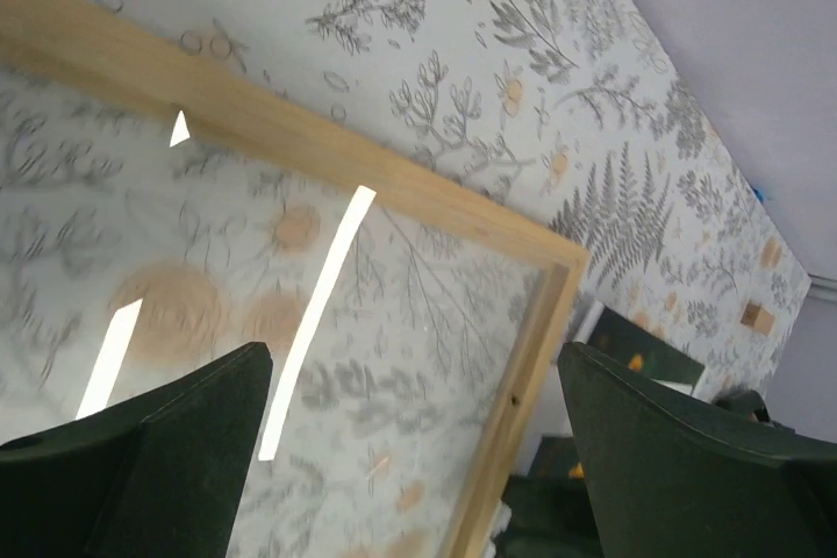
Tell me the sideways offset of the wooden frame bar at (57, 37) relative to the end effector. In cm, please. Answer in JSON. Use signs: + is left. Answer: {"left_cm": 10}
